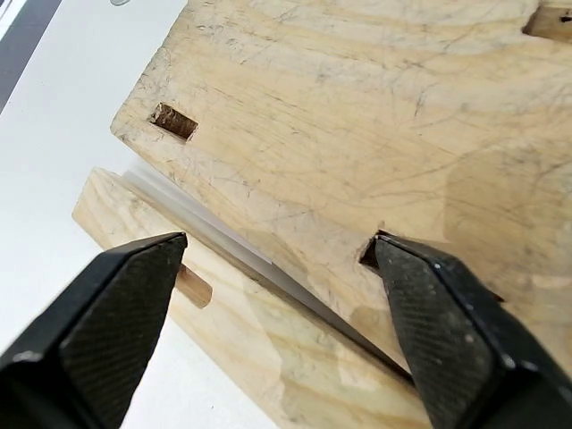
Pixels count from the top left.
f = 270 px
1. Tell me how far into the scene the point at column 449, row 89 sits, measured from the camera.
10.1 cm
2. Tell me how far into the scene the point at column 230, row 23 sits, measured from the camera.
15.1 cm
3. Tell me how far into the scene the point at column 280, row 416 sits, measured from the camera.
10.9 cm
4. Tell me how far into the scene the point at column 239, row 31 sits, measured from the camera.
14.8 cm
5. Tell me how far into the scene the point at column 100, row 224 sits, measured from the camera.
16.1 cm
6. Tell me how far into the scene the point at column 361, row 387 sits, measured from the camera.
9.2 cm
